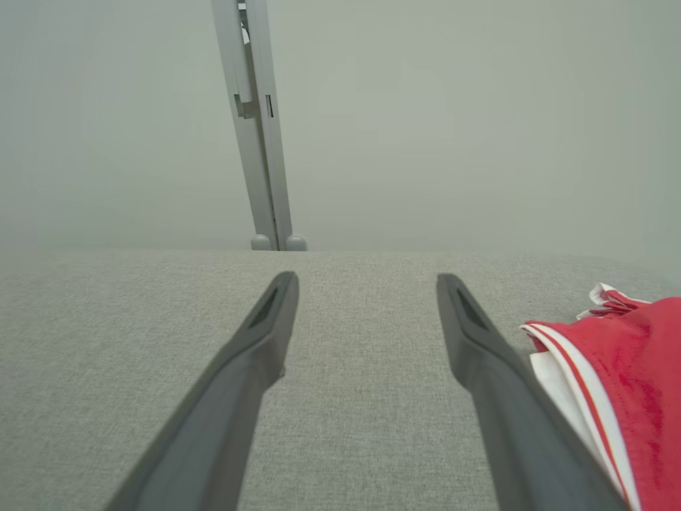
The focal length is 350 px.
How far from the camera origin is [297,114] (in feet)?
1.965

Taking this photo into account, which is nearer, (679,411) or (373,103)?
(679,411)

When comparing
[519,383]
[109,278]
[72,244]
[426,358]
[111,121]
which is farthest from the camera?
[72,244]

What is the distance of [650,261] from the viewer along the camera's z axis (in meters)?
0.675

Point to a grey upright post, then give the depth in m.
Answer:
(256, 128), 0.616 m

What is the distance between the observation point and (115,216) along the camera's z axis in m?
0.712

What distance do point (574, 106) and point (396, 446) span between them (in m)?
0.619

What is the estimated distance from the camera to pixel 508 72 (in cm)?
54.3

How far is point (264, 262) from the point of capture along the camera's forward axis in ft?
1.343

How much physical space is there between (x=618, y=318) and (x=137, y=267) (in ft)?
1.537

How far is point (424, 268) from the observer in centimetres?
37.3

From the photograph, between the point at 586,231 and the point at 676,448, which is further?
the point at 586,231

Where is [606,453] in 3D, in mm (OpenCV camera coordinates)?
(126, 94, 157)

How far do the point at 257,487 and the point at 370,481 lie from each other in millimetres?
61

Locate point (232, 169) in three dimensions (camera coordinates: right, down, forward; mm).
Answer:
(-201, -160, 654)

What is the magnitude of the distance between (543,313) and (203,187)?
60.5cm

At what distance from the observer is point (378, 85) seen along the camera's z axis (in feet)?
1.862

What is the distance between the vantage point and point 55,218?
2.376 ft
